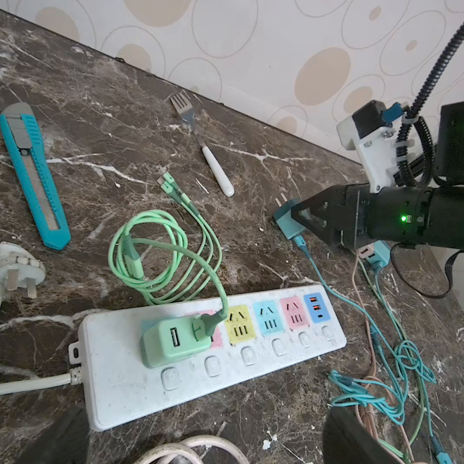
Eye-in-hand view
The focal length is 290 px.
- Quick one: gripper-relative move to the fork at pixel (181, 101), all three components in metres? Number only. Use signs: + is left and down and forward.
= (0.029, -0.090, 0.434)
- Which direction, left or right, aligns the end effector with the power strip?
= right
- What is the forward (approach-axis) distance from the jaw tips to the power strip in metres? Number only.
= 0.190
